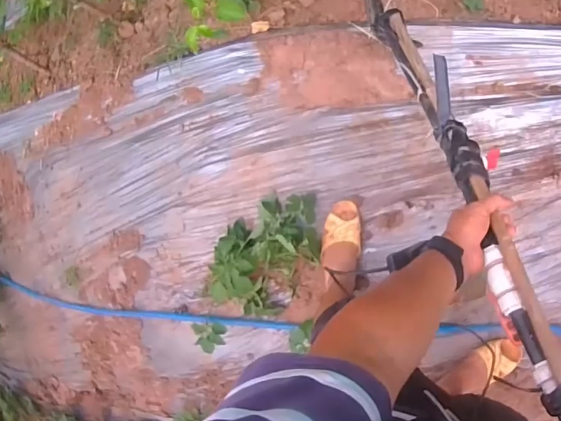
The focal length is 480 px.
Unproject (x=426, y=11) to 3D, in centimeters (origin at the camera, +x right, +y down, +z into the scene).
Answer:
(36.3, -53.4, 114.1)

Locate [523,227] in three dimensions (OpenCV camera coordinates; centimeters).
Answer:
(62.2, 4.6, 110.6)

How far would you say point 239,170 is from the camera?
129.5 cm

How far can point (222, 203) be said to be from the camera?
132.3 cm

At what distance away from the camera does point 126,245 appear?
4.764 feet

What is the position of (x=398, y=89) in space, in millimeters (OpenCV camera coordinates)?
(311, -330, 1229)

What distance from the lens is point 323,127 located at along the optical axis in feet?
4.056

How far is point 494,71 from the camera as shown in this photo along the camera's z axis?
1.105 meters

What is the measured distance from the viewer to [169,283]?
1.379m

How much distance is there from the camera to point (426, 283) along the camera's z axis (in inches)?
18.96

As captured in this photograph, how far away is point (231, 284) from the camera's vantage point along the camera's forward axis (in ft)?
3.829

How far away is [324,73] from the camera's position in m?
1.246

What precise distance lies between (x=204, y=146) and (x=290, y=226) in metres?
0.349

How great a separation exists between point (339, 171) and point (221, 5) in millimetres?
581
